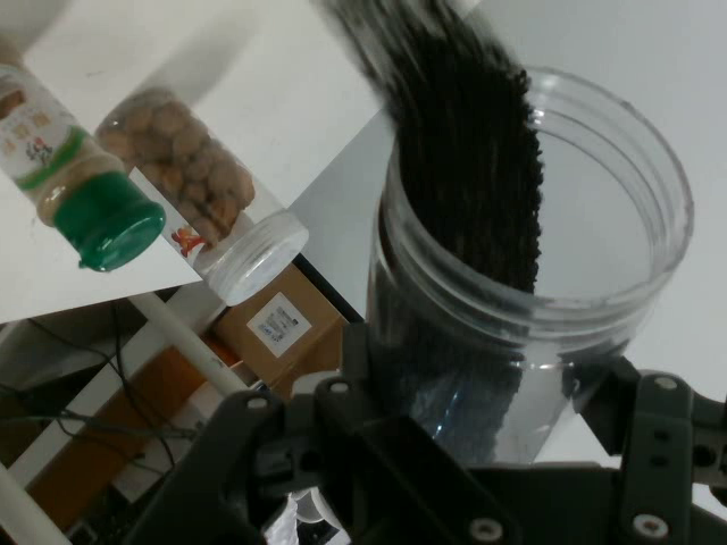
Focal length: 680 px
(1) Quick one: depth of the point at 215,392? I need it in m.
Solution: 1.25 m
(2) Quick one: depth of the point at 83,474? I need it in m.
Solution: 1.41 m
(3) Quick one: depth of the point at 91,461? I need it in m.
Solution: 1.40 m
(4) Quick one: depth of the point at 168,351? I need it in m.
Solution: 1.27 m
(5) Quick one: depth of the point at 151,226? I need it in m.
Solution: 0.27 m
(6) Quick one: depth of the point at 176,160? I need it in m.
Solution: 0.39 m
